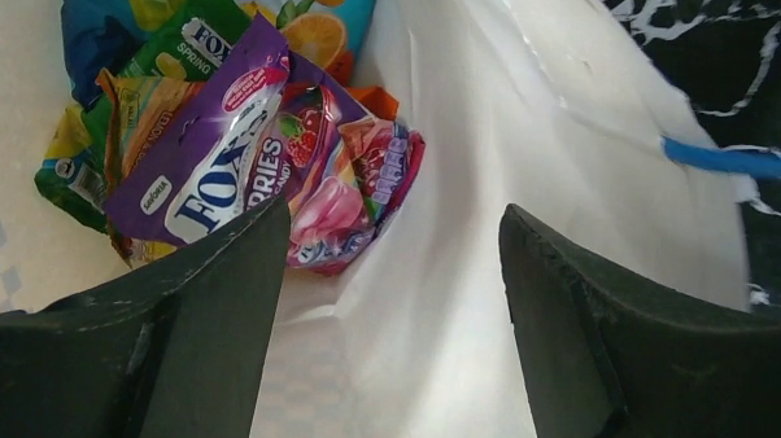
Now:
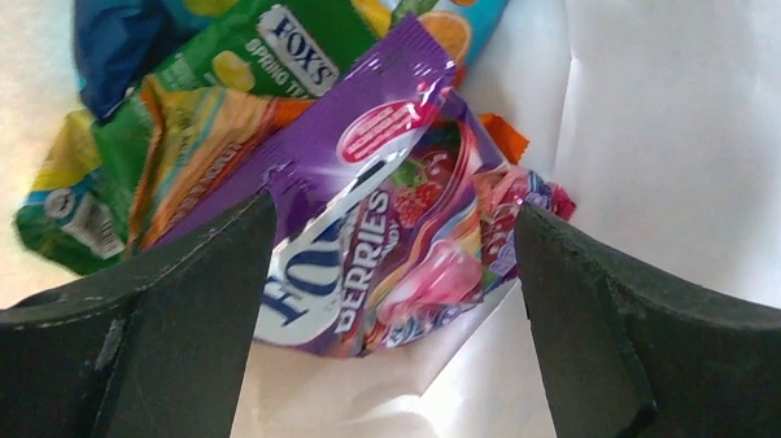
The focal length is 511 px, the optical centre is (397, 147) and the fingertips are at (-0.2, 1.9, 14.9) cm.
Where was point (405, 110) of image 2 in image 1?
[260, 74]
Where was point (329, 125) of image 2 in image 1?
[217, 90]
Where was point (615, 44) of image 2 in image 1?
[427, 24]
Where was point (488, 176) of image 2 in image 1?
[358, 127]
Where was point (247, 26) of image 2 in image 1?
[175, 34]
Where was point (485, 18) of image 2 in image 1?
[354, 15]
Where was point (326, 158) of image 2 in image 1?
[216, 111]
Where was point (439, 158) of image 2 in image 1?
[310, 113]
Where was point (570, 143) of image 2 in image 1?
[417, 101]
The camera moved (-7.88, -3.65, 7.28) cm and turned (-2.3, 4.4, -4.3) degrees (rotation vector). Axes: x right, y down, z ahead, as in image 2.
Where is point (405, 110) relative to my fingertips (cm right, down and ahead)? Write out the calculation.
Same point in image 1: (260, 74)
Lens distortion: small
With the camera's turn undone = (260, 74) rotated by (2.3, -4.4, 4.3) degrees = (223, 39)
Parallax in x = 223 - 405 = -182 px
Pixels from centre = 223 - 397 = -174 px
Depth = (focal length · move right - pixels from centre · move ahead) / parallax = (511 · (-7.88) - (-174) · 7.28) / (-182) = (-4026.68 - (-1266.72)) / (-182) = -2759.96 / (-182) = 15.2 cm
Right of the camera = (x - centre x) · depth / focal length = (405 - 397) · 15.2 / 511 = 0.2 cm
Down from the camera = (y - centre y) · depth / focal length = (110 - 147) · 15.2 / 511 = -1.1 cm
From the fingertips = (right, down, depth) - fingertips = (0.2, -1.1, 15.2) - (-0.2, 1.9, 14.9) = (0.4, -3.0, 0.3) cm
Between the fingers? no
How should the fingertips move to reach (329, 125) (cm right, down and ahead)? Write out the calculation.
Same point in image 1: (217, 90)
Lens distortion: small
With the camera's turn undone = (217, 90) rotated by (2.3, -4.4, 4.3) degrees = (176, 52)
Parallax in x = 176 - 329 = -153 px
Pixels from centre = 176 - 397 = -221 px
Depth = (focal length · move right - pixels from centre · move ahead) / parallax = (511 · (-7.88) - (-221) · 7.28) / (-153) = (-4026.68 - (-1608.88)) / (-153) = -2417.8 / (-153) = 15.8 cm
Right of the camera = (x - centre x) · depth / focal length = (329 - 397) · 15.8 / 511 = -2.1 cm
Down from the camera = (y - centre y) · depth / focal length = (125 - 147) · 15.8 / 511 = -0.7 cm
From the fingertips = (right, down, depth) - fingertips = (-2.1, -0.7, 15.8) - (-0.2, 1.9, 14.9) = (-1.9, -2.6, 0.9) cm
Between the fingers? no
